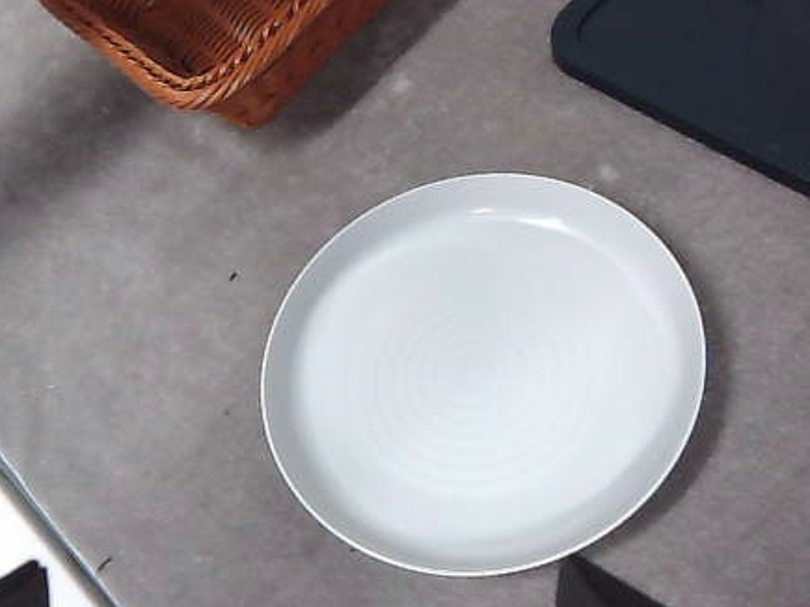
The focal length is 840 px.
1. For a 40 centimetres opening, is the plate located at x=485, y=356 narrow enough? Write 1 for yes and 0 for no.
1
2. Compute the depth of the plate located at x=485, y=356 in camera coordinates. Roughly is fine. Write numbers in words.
Thirty-seven centimetres
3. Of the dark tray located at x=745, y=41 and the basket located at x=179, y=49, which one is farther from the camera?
The basket
